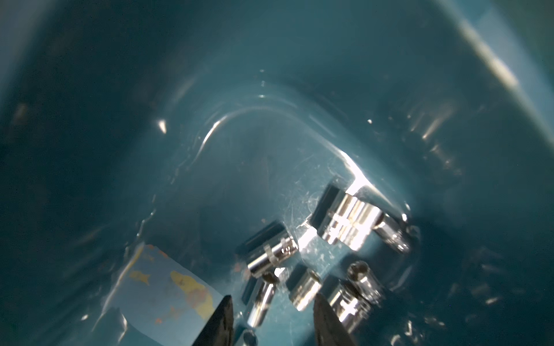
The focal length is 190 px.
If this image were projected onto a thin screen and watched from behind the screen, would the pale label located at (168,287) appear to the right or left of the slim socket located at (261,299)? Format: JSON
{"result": "right"}
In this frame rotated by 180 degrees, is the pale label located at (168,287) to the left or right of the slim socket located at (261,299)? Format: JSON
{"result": "right"}
